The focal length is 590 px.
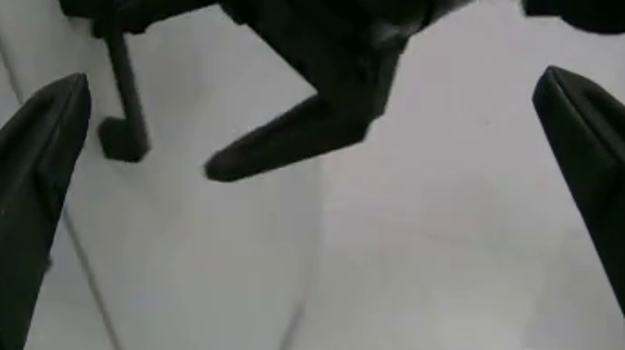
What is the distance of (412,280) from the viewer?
0.91 m

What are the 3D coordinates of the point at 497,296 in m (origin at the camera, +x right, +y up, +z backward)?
(0.263, -0.173, -0.884)

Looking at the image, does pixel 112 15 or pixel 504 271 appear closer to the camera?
pixel 112 15

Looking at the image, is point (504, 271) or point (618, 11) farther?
point (504, 271)

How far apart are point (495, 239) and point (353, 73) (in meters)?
0.78

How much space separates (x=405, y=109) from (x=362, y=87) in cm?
93.2

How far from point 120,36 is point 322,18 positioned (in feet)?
0.27

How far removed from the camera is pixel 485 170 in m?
1.04

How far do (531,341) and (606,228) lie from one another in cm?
79.4

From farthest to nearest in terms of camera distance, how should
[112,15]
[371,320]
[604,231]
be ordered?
[371,320] → [112,15] → [604,231]

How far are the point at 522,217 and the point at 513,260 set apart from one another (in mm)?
89

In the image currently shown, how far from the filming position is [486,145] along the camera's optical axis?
1082 mm

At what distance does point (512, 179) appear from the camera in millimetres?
1027

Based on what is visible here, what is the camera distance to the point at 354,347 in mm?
842

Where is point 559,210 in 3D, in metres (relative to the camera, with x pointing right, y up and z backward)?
(0.392, -0.054, -0.981)

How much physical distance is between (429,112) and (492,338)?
0.45 metres

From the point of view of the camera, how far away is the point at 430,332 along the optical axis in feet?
2.82

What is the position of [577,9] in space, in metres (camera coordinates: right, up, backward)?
(0.122, 0.077, -0.275)

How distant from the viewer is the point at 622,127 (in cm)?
11.3

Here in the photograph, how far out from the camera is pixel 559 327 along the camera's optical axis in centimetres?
84.9

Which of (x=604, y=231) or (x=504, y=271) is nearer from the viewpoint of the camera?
(x=604, y=231)

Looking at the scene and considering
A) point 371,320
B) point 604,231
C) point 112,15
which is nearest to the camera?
point 604,231

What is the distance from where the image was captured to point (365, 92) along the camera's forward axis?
0.23 metres
